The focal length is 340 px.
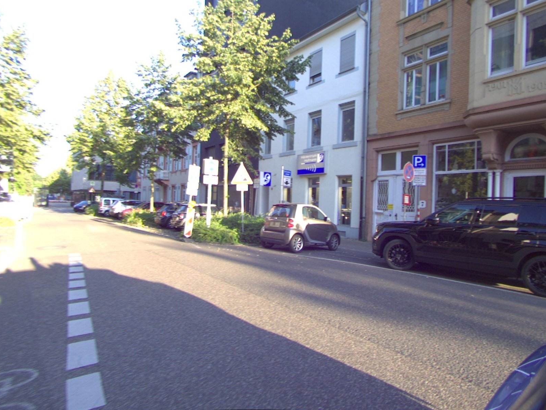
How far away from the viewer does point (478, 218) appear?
7.22 metres

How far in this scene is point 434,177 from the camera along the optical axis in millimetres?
13264

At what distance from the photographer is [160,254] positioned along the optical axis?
872cm

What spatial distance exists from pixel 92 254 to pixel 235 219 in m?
6.21

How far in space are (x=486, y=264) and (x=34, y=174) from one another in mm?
37446

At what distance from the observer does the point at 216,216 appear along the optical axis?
588 inches

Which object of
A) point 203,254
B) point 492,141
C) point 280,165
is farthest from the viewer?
point 280,165

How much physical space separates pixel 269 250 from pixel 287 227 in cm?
90

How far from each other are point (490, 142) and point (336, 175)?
7094 millimetres

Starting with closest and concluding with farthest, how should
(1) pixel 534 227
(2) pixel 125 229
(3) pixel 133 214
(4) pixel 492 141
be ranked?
(1) pixel 534 227, (4) pixel 492 141, (2) pixel 125 229, (3) pixel 133 214

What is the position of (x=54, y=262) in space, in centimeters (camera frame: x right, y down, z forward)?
(-494, 124, 740)

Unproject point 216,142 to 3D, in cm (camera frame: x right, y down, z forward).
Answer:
(-446, -475, 2650)

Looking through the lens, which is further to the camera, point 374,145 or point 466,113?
point 374,145

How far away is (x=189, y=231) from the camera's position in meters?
13.0

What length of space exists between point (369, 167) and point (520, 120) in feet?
19.8

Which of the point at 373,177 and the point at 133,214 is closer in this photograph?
the point at 373,177

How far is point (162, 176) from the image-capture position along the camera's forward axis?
1359 inches

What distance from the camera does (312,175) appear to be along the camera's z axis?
18295 millimetres

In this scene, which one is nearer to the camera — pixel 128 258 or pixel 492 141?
pixel 128 258

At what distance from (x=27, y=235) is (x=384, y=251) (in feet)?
42.2

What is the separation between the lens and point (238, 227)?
13816mm

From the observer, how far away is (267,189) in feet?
73.3

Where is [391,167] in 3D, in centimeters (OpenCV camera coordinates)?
(547, -167, 1610)
